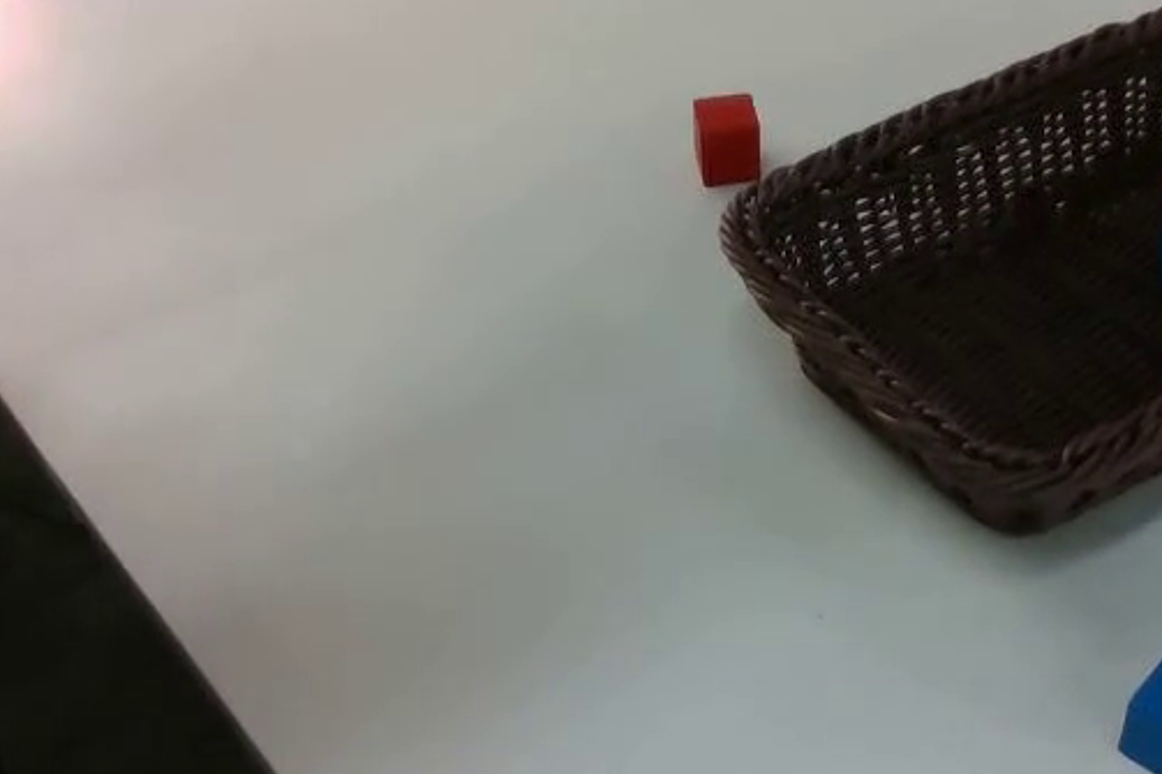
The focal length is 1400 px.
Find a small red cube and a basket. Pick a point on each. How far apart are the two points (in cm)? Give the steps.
Small red cube: pixel (728, 137), depth: about 65.6 cm
Basket: pixel (955, 264), depth: about 60.5 cm
Difference across the image: about 11.9 cm
Depth difference = 65.6 - 60.5 = 5.1 cm
Straight-line distance = sqrt(difference across the image^2 + depth difference^2) = sqrt(11.9^2 + 5.1^2) = 12.9 cm
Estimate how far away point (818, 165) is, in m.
0.561
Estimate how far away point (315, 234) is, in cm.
66.8
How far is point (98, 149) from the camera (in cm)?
72.8
